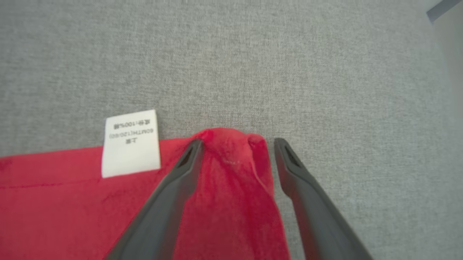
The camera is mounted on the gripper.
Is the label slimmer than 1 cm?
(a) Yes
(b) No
(b) No
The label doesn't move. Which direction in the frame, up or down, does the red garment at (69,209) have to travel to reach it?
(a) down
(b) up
(b) up
